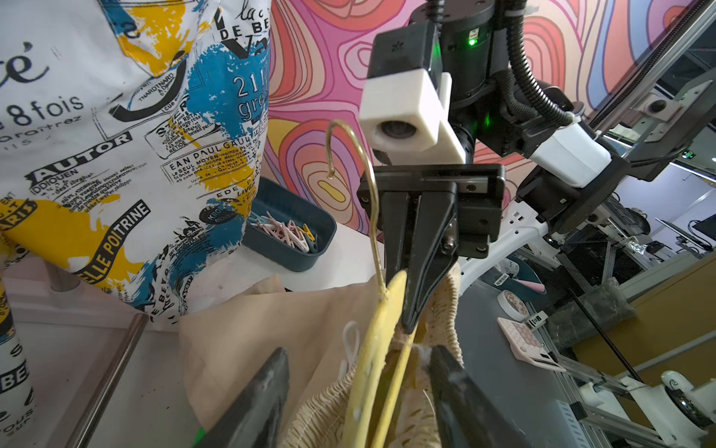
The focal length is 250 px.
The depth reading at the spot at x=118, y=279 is 245mm.
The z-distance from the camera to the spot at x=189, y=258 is 348mm.
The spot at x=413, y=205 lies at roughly 180mm from the camera.
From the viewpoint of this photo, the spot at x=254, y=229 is 484mm away.
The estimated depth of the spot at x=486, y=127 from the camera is 252mm.
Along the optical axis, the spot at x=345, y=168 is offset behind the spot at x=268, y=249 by 193mm.
